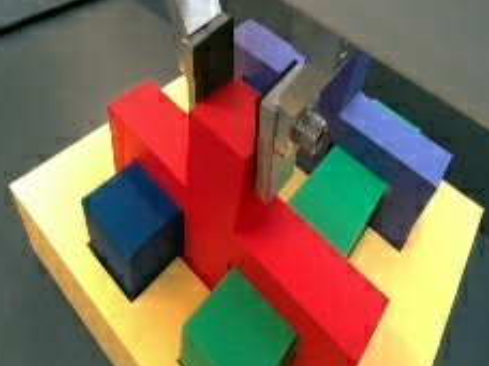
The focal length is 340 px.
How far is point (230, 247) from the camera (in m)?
0.15
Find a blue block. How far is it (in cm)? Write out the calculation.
Pixel: (134, 227)
Edges: (98, 256), (171, 200)
Size in pixels = √((171 − 98)² + (256 − 200)²) = 92 px
Actual size ≈ 4.6 cm
Depth = focal length × actual size ÷ size in pixels = 340 × 4.6 ÷ 92 = 17.0 cm
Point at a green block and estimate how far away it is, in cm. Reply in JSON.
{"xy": [236, 345], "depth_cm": 13.9}
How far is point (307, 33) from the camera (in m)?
0.10
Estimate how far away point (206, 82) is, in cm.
13.4
